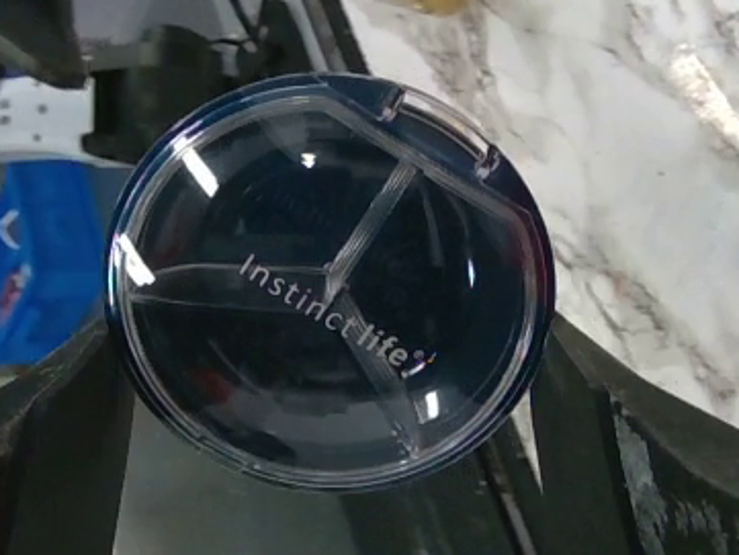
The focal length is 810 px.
The distance from the camera to the surface at (x=707, y=82) is 34.3 centimeters.
The z-distance from the camera to the surface at (x=705, y=103) is 34.4 centimeters.
Measured in 3D, the distance from the surface at (x=226, y=521) to the surface at (x=707, y=82) is 49.1 centimeters.
